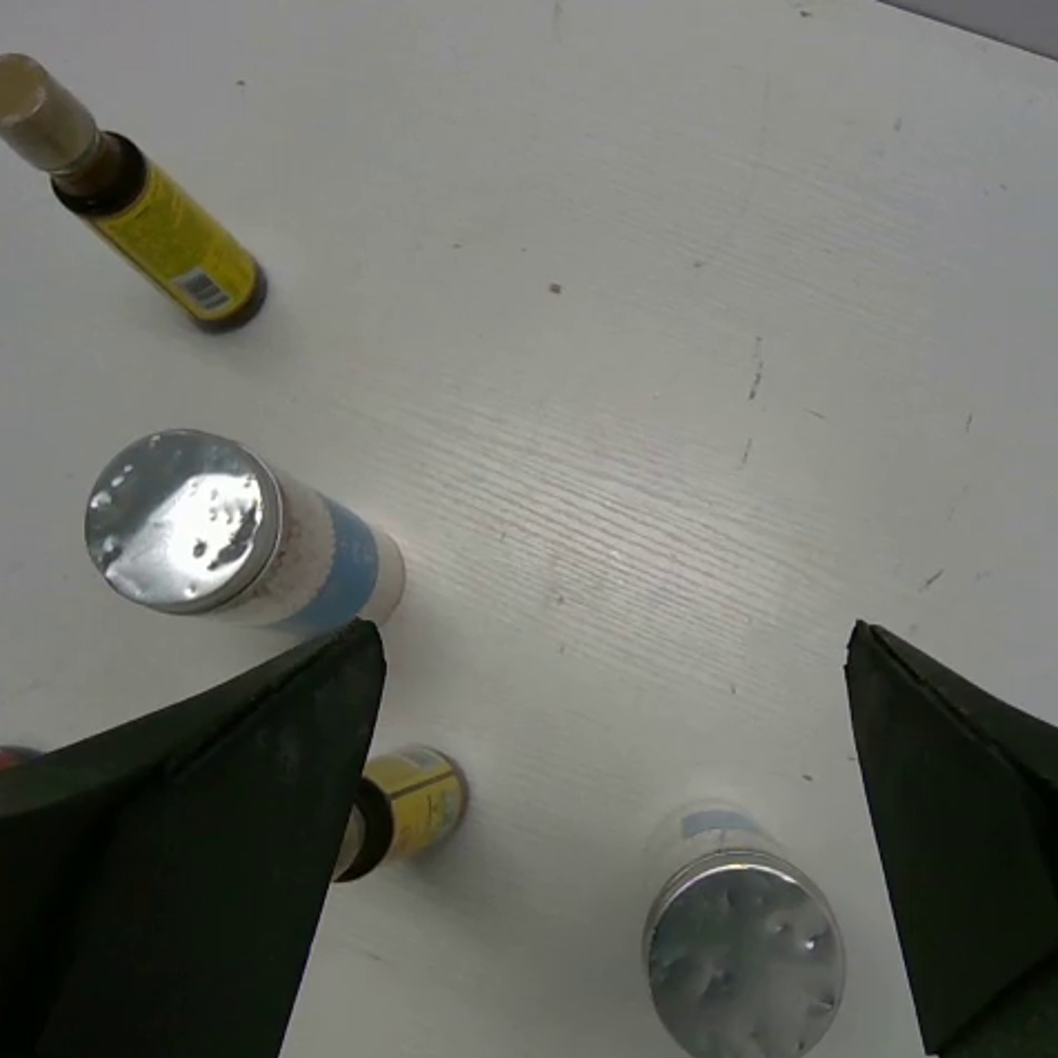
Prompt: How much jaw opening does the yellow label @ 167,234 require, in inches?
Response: About 1.5 in.

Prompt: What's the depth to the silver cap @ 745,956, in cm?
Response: Roughly 24.8 cm.

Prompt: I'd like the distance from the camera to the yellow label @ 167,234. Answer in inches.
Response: The yellow label @ 167,234 sits about 14.4 in away.

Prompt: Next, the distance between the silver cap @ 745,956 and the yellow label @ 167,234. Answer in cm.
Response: Roughly 36.0 cm in a straight line.

